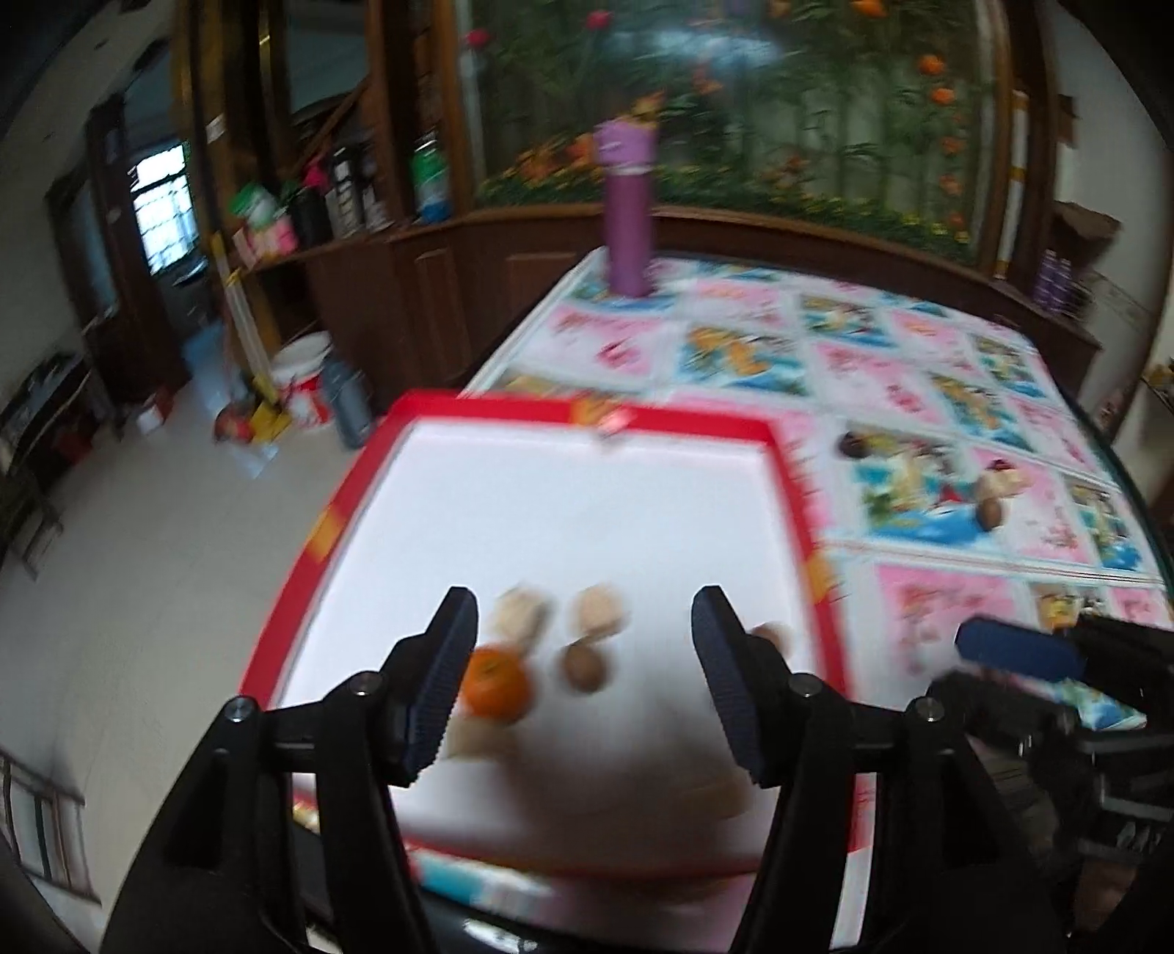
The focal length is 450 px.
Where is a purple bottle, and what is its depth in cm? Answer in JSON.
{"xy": [625, 147], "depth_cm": 39.5}
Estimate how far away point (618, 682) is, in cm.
18.3
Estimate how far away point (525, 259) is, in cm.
129.2
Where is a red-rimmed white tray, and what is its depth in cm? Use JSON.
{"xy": [486, 494], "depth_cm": 26.8}
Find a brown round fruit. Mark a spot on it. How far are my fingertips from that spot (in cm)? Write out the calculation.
Where the fingertips would meet: pixel (581, 601), depth ~ 13.1 cm
Brown round fruit: pixel (585, 664), depth ~ 17.0 cm
Ahead = object depth - fingertip depth = 17.0 - 13.1 = 3.9 cm
Right of the fingertips ~ 0.2 cm
Down from the fingertips ~ 3.7 cm
Distance = sqrt(ahead**2 + right**2 + down**2) = sqrt(3.9**2 + 0.2**2 + 3.7**2) = 5.4 cm
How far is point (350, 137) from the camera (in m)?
1.197
